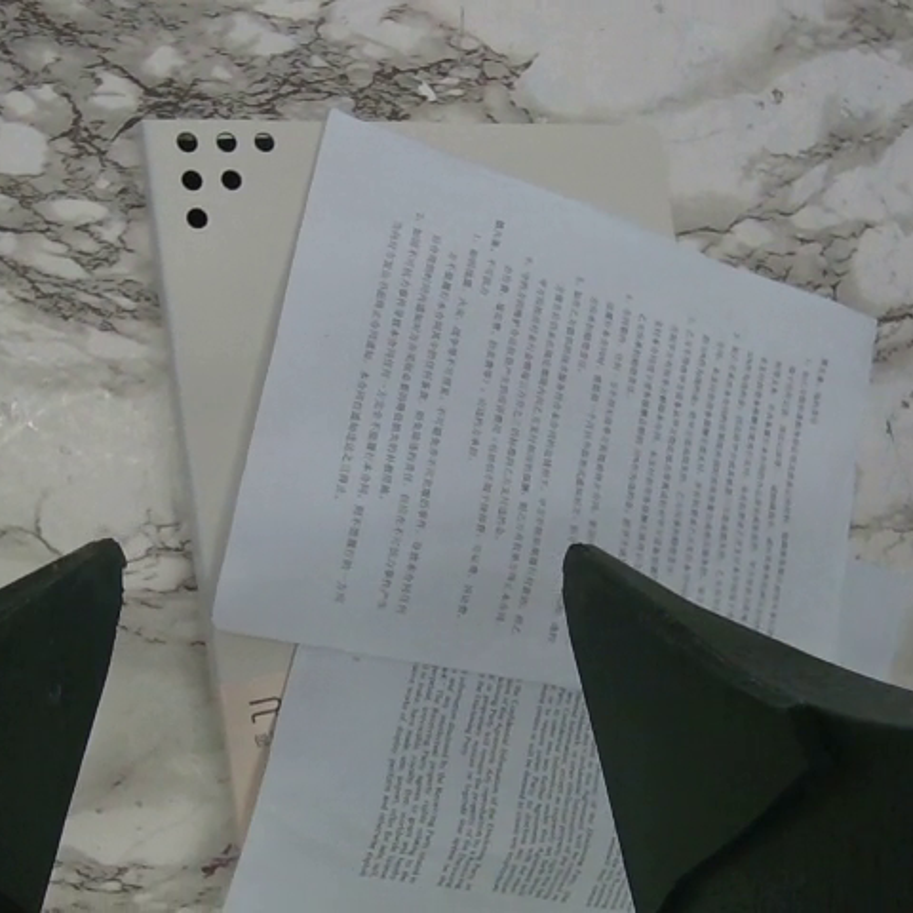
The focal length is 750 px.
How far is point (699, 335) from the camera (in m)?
0.35
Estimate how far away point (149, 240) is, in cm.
29.8
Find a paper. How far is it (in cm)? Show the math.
Pixel: (510, 375)
Endpoints: (511, 676), (617, 219)
Size in the image = √((617 − 511)² + (676 − 219)²) = 469 px
Physical size ≈ 21.1 cm
Distance = focal length × physical size / size in the image = 750 × 21.1 / 469 = 33.7 cm
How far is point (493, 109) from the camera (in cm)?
33.4
